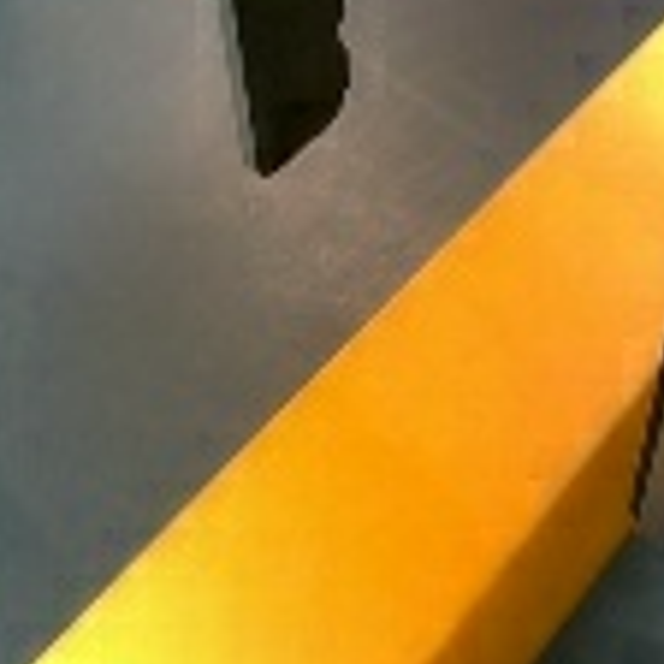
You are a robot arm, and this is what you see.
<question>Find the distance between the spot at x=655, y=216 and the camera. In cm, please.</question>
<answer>I'd say 15.3 centimeters.</answer>
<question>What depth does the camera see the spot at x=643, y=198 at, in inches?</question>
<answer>About 6.2 inches from the camera.</answer>
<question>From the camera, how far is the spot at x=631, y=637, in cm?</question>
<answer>About 15.1 centimeters from the camera.</answer>
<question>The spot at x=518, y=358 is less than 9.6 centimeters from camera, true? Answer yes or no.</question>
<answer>no</answer>
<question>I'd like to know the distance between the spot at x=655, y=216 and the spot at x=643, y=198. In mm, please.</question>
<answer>Somewhere around 5 millimeters.</answer>
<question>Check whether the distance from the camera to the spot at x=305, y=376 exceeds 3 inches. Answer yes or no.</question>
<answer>yes</answer>
